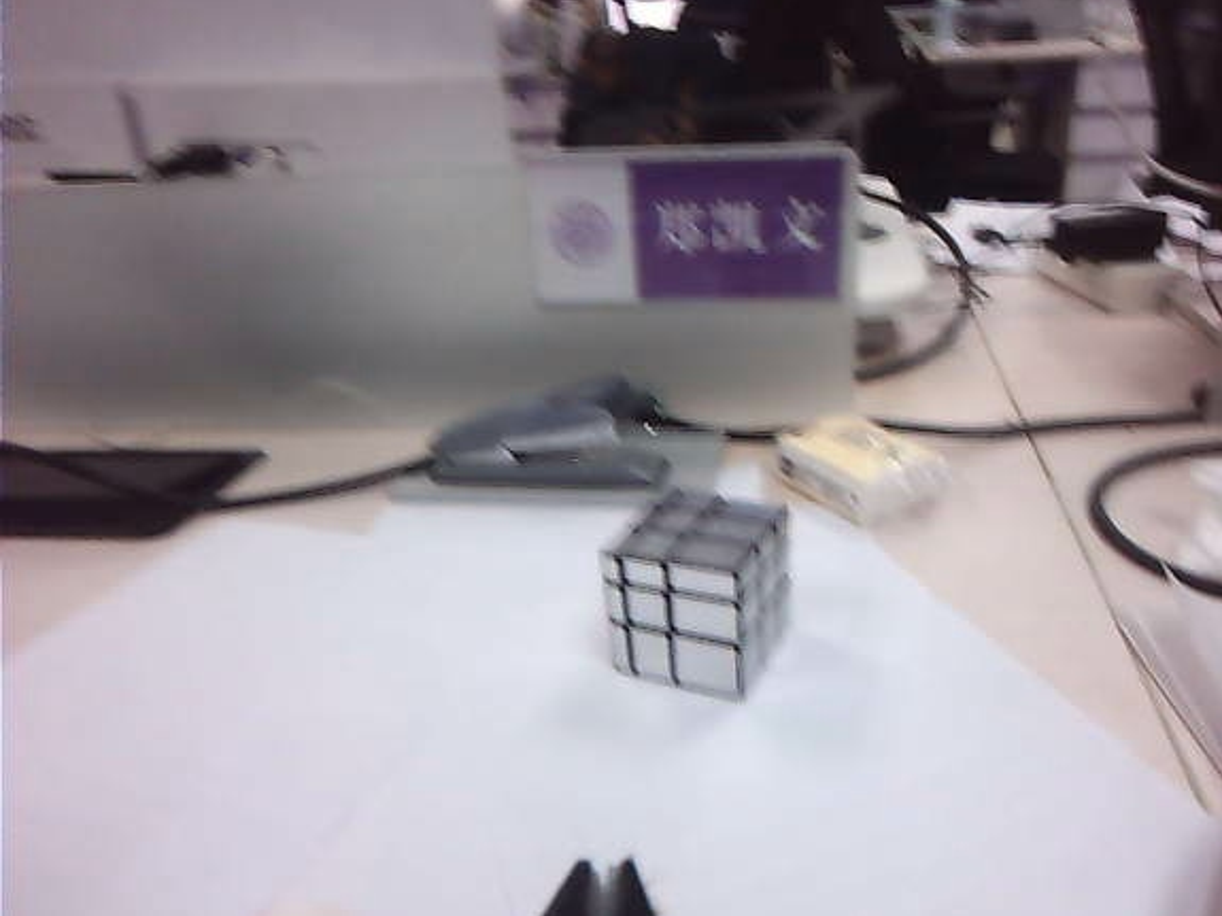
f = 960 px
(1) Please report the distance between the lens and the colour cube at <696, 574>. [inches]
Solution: Approximately 14.0 in.
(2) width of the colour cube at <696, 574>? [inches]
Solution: Approximately 3.1 in.
